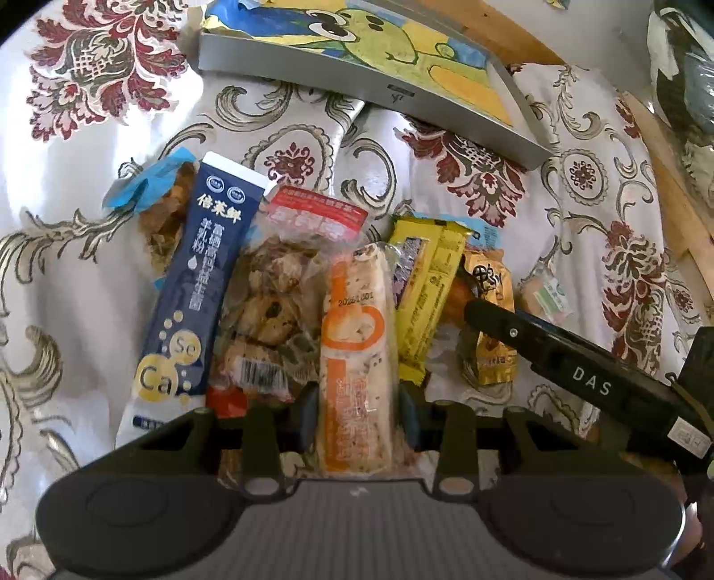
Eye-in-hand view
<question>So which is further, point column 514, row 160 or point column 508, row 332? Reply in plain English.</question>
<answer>It's point column 514, row 160.</answer>
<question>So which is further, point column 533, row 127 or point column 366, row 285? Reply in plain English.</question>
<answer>It's point column 533, row 127.</answer>
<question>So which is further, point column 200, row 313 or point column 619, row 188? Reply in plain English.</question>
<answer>It's point column 619, row 188.</answer>
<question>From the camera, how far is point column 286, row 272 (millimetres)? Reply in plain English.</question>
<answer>Roughly 167 mm.</answer>
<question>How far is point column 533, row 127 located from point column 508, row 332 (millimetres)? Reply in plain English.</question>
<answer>Looks like 291 mm.</answer>
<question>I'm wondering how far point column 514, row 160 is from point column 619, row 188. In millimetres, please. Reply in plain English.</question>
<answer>roughly 146 mm</answer>
